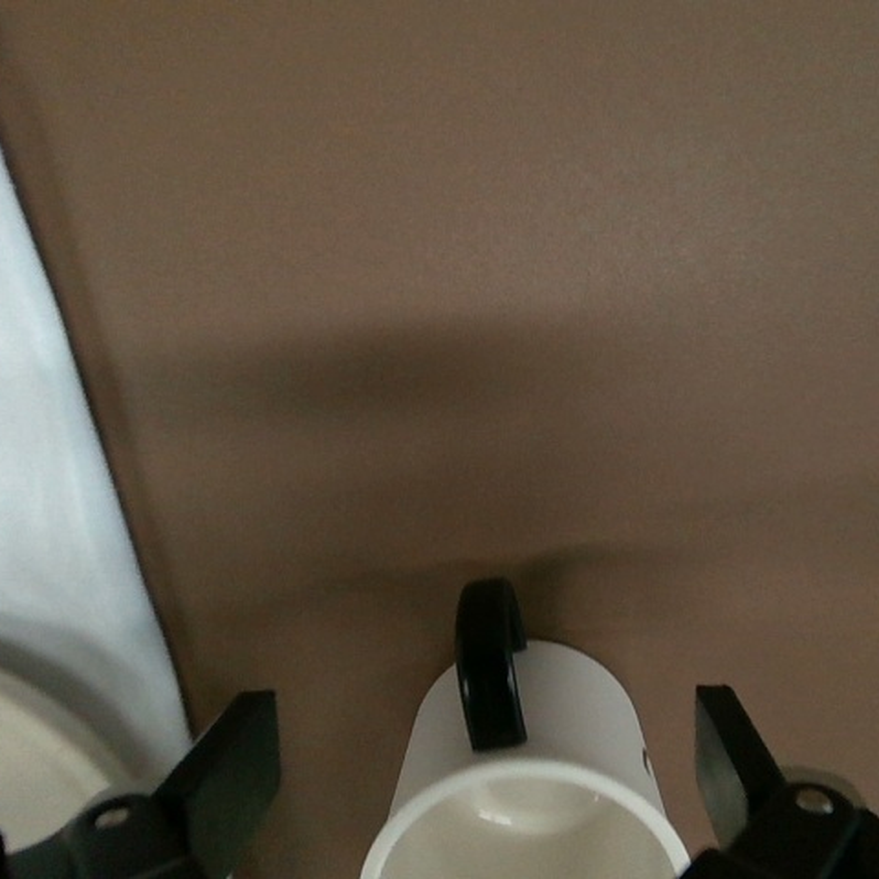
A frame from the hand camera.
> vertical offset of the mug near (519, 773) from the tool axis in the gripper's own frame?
3.3 centimeters down.
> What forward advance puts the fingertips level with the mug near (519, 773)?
2.4 centimeters forward.
